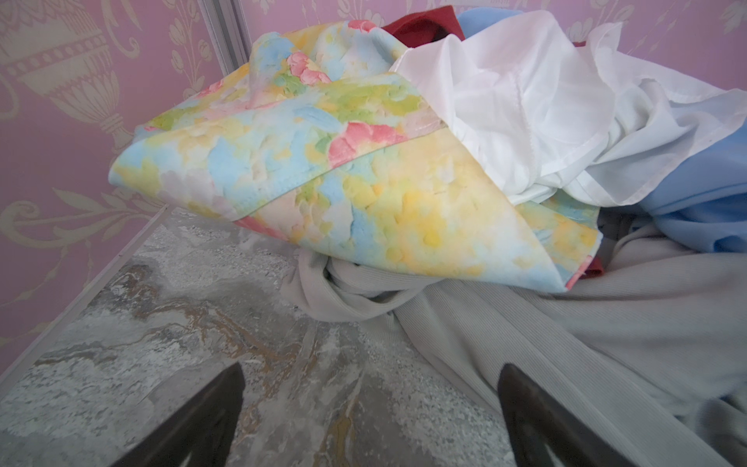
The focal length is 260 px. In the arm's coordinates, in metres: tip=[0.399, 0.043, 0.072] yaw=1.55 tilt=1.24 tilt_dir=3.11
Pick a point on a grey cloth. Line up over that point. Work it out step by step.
Grey cloth: pixel (634, 346)
Spot straight below the gripper: (366, 420)
Gap right in the image: about 0.120 m
Gap up in the image: about 0.016 m
Image right, in the arm's axes = (cos(yaw), sin(yaw)) = (cos(1.55), sin(1.55)) = (0.021, 1.000)
Image up, in the arm's axes = (-sin(yaw), cos(yaw)) = (-1.000, 0.021)
Move = gap right * image right + gap up * image up = 0.120 * (0.021, 1.000) + 0.016 * (-1.000, 0.021) = (-0.013, 0.120) m
Goal = tip + move = (0.399, 0.043) + (-0.013, 0.120) = (0.386, 0.163) m
Distance to move = sqrt((-0.013)^2 + 0.120^2) = 0.121 m
Already lined up (within 0.02 m)? 0.121 >= 0.02, so no
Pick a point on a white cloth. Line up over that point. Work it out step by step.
White cloth: pixel (584, 120)
Spot straight below the gripper: (366, 420)
Gap right in the image: about 0.135 m
Gap up in the image: about 0.128 m
Image right, in the arm's axes = (cos(yaw), sin(yaw)) = (cos(1.55), sin(1.55)) = (0.021, 1.000)
Image up, in the arm's axes = (-sin(yaw), cos(yaw)) = (-1.000, 0.021)
Move = gap right * image right + gap up * image up = 0.135 * (0.021, 1.000) + 0.128 * (-1.000, 0.021) = (-0.125, 0.138) m
Goal = tip + move = (0.399, 0.043) + (-0.125, 0.138) = (0.274, 0.181) m
Distance to move = sqrt((-0.125)^2 + 0.138^2) = 0.186 m
Already lined up (within 0.02 m)? 0.186 >= 0.02, so no
